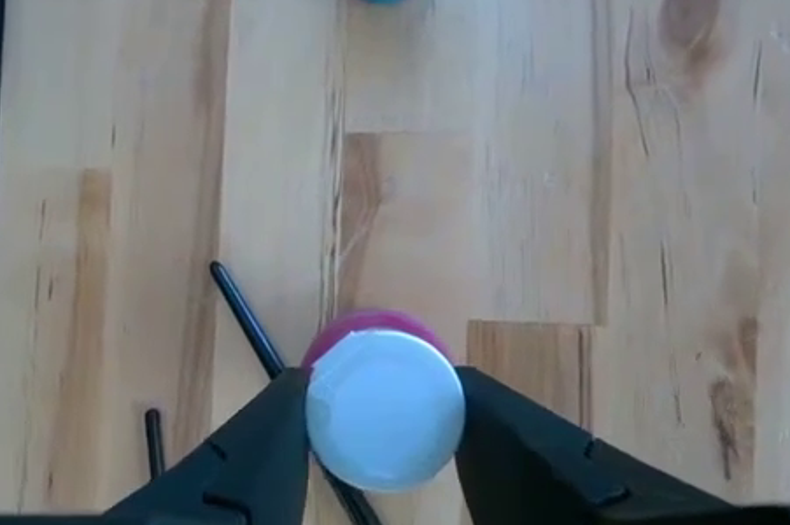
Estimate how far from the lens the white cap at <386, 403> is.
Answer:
0.094 meters, roughly.
